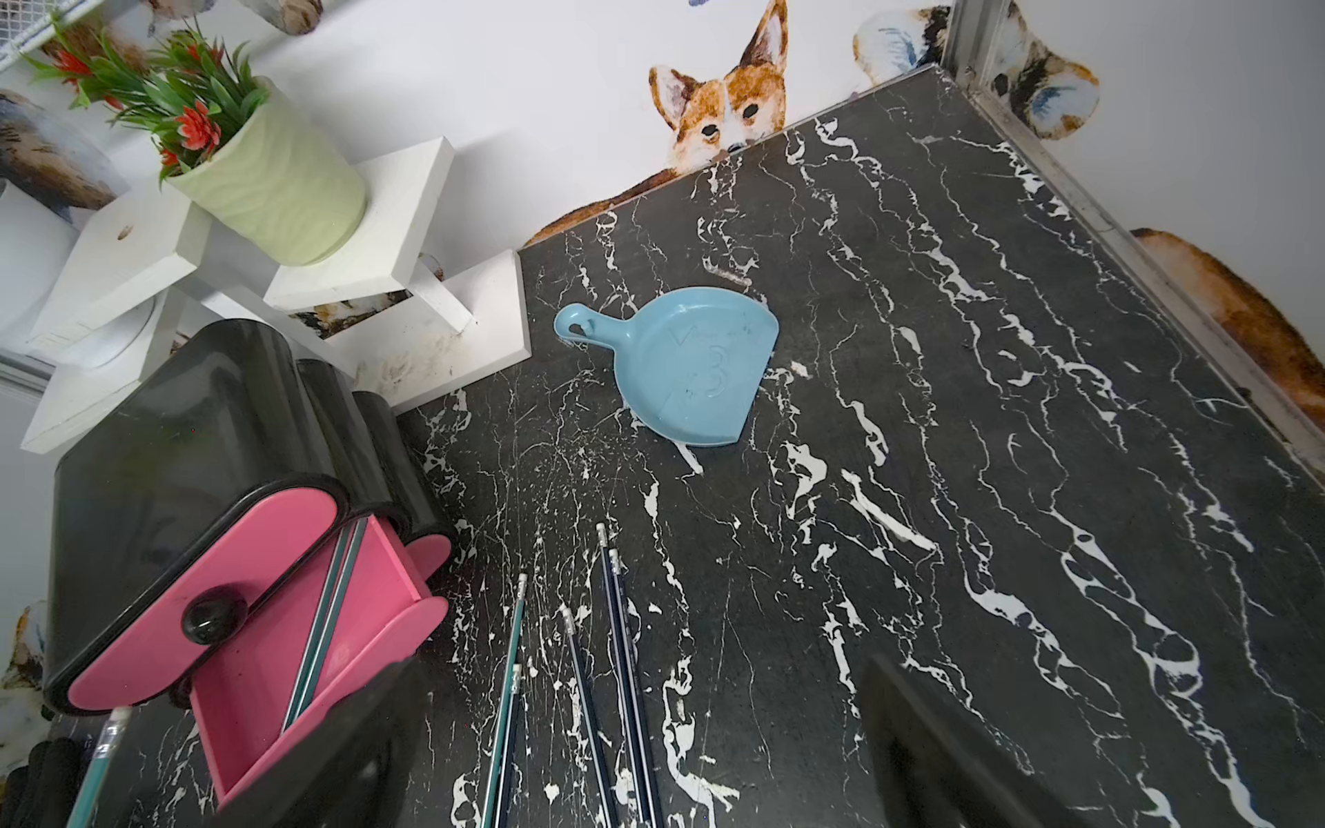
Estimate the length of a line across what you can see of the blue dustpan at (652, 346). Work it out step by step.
Physical size ≈ 20.2 cm
Edge pixels: (560, 311), (757, 386)
Size in pixels = sqrt((757 - 560)^2 + (386 - 311)^2) = 211 px
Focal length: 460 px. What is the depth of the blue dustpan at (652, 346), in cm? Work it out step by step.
Distance = focal length * physical size / size in pixels = 460 * 20.2 / 211 = 44.0 cm
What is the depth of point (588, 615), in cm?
36.6
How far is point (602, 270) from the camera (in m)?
0.515
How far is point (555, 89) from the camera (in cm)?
47.7
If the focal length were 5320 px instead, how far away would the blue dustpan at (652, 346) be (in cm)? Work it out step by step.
Distance = focal length * physical size / size in pixels = 5320 * 20.2 / 211 = 509.3 cm
